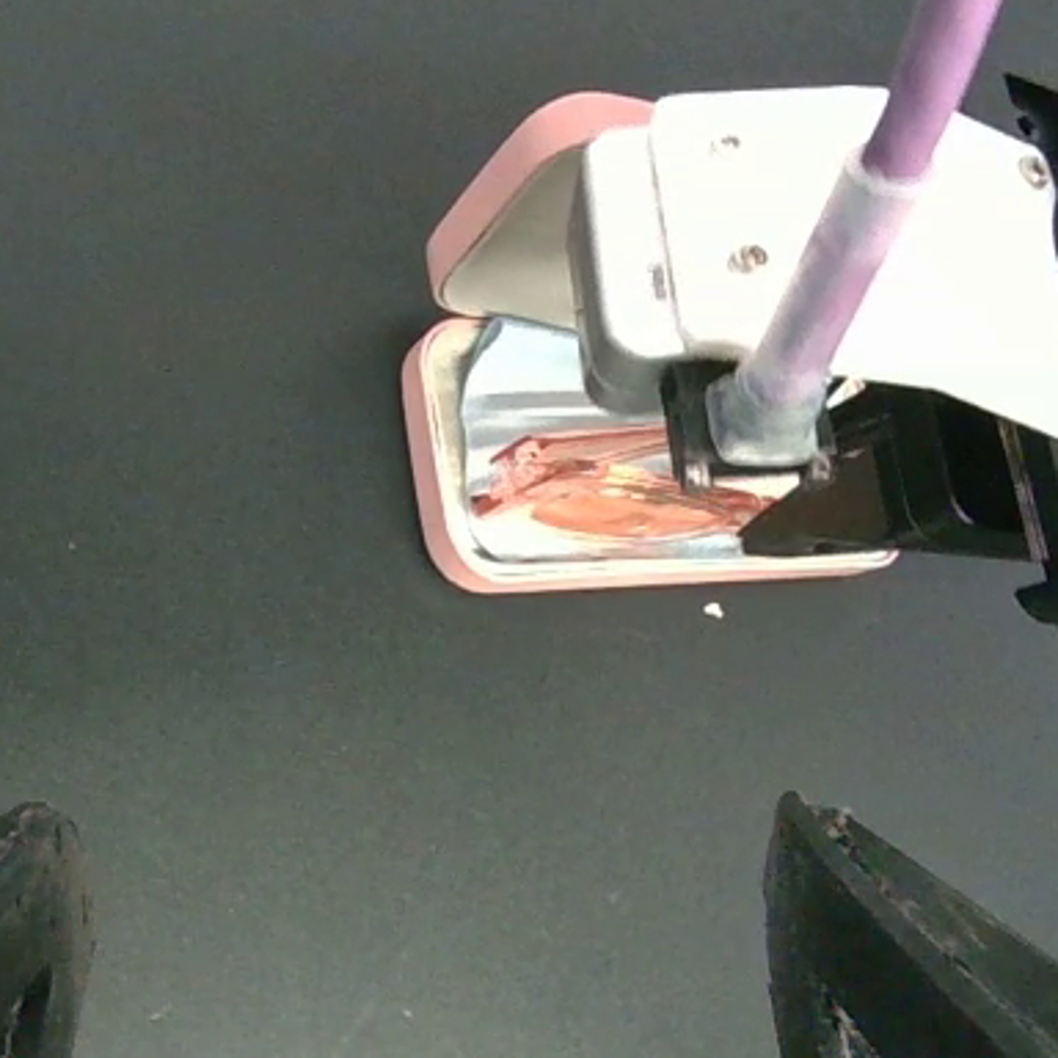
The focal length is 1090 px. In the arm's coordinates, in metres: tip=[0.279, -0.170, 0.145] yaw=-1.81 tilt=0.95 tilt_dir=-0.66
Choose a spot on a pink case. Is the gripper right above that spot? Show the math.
Pink case: pixel (494, 254)
Going straight down, the gripper lands at: (83, 894)
Error right in the picture ≈ 0.066 m
Error up in the picture ≈ 0.141 m
Picture right, in the arm's axes = (cos(yaw), sin(yaw)) = (cos(-1.81), sin(-1.81)) = (-0.237, -0.972)
Picture up, in the arm's axes = (-sin(yaw), cos(yaw)) = (0.972, -0.237)
Move = error right * picture right + error up * picture up = 0.066 * (-0.237, -0.972) + 0.141 * (0.972, -0.237) = (0.121, -0.098) m
Goal = tip + move = (0.279, -0.170) + (0.121, -0.098) = (0.400, -0.268) m
Length of the move = sqrt(0.121^2 + (-0.098)^2) = 0.156 m
Lined up (within 0.02 m)? 0.156 >= 0.02, so no
